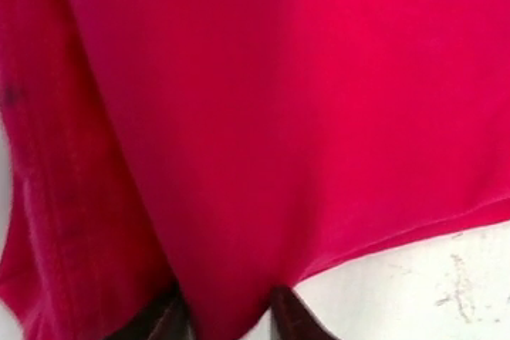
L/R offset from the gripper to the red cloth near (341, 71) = right by 1.1 inches
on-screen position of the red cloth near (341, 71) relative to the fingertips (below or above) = above
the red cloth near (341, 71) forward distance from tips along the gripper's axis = 1.6 inches
